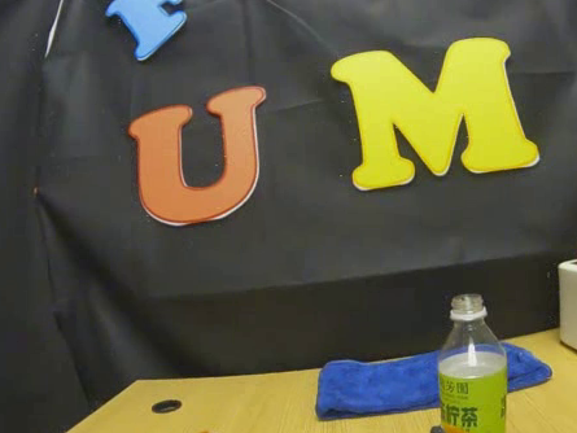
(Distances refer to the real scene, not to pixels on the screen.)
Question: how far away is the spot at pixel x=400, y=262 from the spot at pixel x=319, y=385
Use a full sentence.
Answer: The distance separating the spot at pixel x=319, y=385 and the spot at pixel x=400, y=262 is roughly 26.6 cm.

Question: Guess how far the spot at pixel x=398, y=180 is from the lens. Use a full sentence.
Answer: From the viewpoint of this photo, the spot at pixel x=398, y=180 is 70.0 cm away.

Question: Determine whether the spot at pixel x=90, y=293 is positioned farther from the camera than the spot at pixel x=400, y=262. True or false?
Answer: true

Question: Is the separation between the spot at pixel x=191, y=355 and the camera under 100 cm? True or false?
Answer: true

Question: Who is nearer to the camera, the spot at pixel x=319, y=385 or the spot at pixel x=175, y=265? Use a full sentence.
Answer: Between the spot at pixel x=319, y=385 and the spot at pixel x=175, y=265, the one more in the foreground is the spot at pixel x=319, y=385.

